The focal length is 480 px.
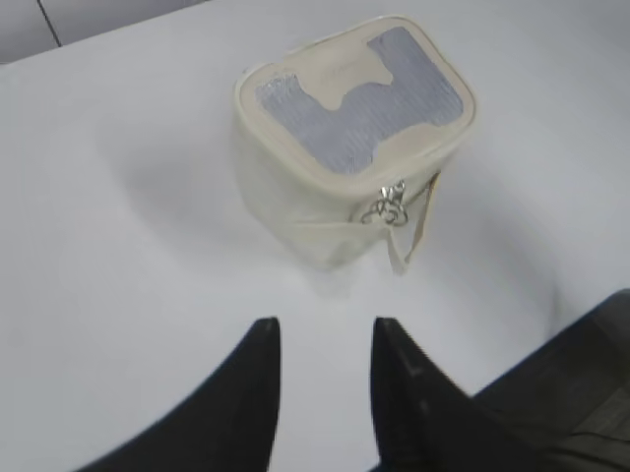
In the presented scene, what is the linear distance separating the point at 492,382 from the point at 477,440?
39.1 centimetres

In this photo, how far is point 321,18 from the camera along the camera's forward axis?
2.013 feet

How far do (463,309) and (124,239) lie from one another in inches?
12.63

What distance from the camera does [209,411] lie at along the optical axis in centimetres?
7.7

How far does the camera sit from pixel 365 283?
1.484ft

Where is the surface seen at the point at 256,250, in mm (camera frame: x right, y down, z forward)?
(-56, 29, 459)

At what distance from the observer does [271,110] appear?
361mm

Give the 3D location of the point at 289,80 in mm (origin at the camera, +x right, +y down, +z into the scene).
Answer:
(-19, -108, 374)

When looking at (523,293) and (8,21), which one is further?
(8,21)

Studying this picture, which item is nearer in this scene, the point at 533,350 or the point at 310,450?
the point at 310,450

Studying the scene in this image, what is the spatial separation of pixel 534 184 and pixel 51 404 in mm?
498

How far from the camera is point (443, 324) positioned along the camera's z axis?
1.449 ft

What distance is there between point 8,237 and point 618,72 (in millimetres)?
712

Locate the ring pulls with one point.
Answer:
(388, 209)

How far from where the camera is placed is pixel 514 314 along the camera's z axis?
452 mm

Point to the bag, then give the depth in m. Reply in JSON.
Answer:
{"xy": [336, 147], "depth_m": 0.352}

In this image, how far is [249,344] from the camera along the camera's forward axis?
0.101m

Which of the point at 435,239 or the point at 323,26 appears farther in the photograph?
the point at 323,26

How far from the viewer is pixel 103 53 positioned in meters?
0.556
